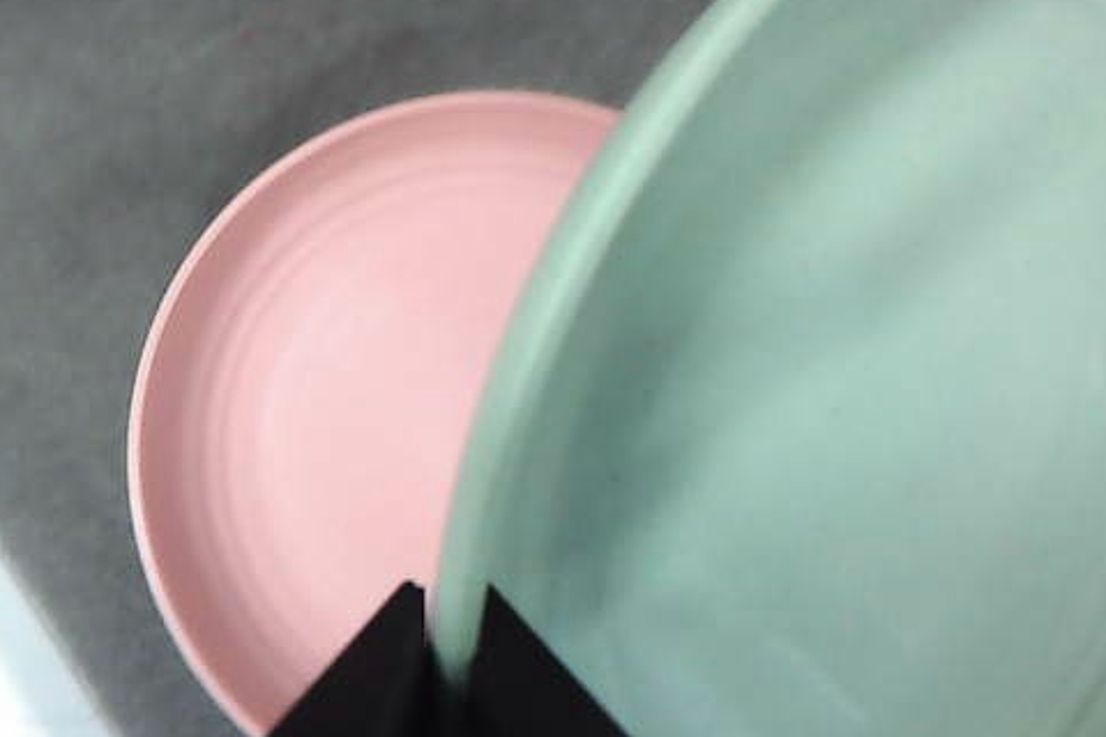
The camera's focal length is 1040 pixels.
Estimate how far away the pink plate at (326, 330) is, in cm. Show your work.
Real span ≈ 17.0 cm
Edges: (202, 681), (432, 98)
Apparent span = sqrt((432 - 202)^2 + (681 - 98)^2) = 627 px
Depth = focal length * real span / apparent span = 1040 * 17.0 / 627 = 28.2 cm
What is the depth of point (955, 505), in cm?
16.1
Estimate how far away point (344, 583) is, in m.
0.296
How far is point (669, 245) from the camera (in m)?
0.117
